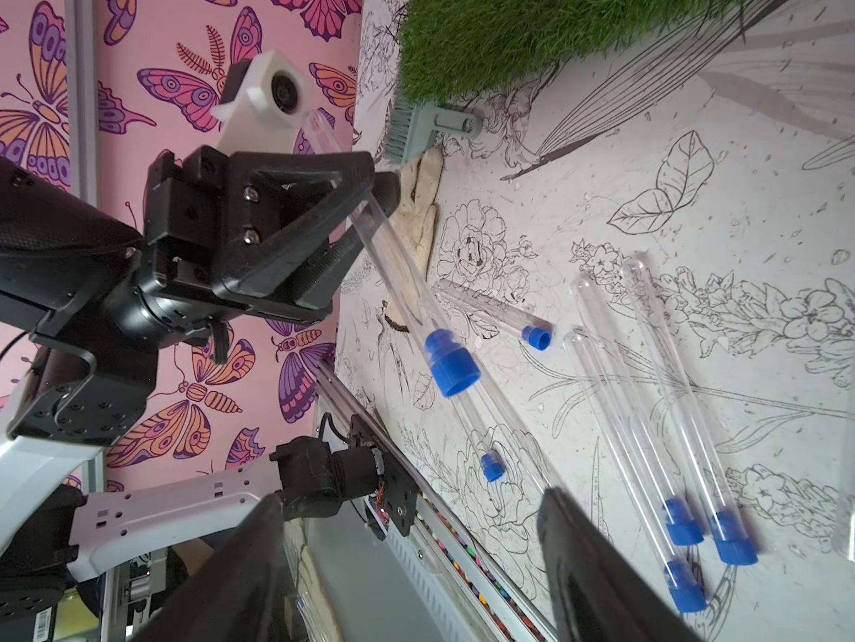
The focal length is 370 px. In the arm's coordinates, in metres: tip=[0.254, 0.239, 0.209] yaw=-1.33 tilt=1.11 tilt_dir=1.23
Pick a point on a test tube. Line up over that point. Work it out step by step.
Test tube: at (734, 544)
Spot straight below the gripper: (740, 421)
Offset right in the picture ≈ -0.002 m
Offset up in the picture ≈ -0.057 m
Picture right, in the arm's axes = (cos(yaw), sin(yaw)) = (cos(-1.33), sin(-1.33)) = (0.238, -0.971)
Picture up, in the arm's axes = (-sin(yaw), cos(yaw)) = (0.971, 0.238)
Move = offset right × picture right + offset up × picture up = -0.002 × (0.238, -0.971) + (-0.057) × (0.971, 0.238) = (-0.056, -0.012) m
Target = tip + move = (0.254, 0.239) + (-0.056, -0.012) = (0.198, 0.227) m
Length of the move = √((-0.056)² + (-0.012)²) = 0.057 m
Lined up to begin with (within 0.02 m)? 0.057 ≥ 0.02, so no
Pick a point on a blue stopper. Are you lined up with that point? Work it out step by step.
Blue stopper: at (455, 372)
Spot straight below the gripper: (740, 421)
Offset right in the picture ≈ -0.019 m
Offset up in the picture ≈ 0.031 m
Picture right, in the arm's axes = (cos(yaw), sin(yaw)) = (cos(-1.33), sin(-1.33)) = (0.238, -0.971)
Picture up, in the arm's axes = (-sin(yaw), cos(yaw)) = (0.971, 0.238)
Move = offset right × picture right + offset up × picture up = -0.019 × (0.238, -0.971) + 0.031 × (0.971, 0.238) = (0.026, 0.026) m
Target = tip + move = (0.254, 0.239) + (0.026, 0.026) = (0.280, 0.265) m
Length of the move = √(0.026² + 0.026²) = 0.037 m
Lined up (within 0.02 m)? 0.037 ≥ 0.02, so no
